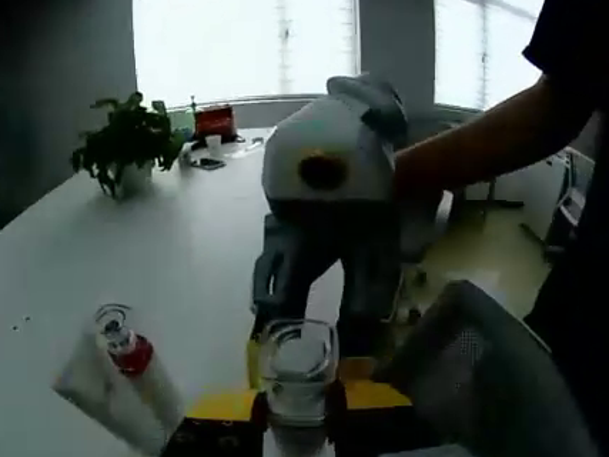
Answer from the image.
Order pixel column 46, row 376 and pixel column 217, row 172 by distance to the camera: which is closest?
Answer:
pixel column 46, row 376
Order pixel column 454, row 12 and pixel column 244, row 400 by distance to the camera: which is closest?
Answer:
pixel column 244, row 400
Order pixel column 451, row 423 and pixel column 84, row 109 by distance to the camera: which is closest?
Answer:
pixel column 451, row 423
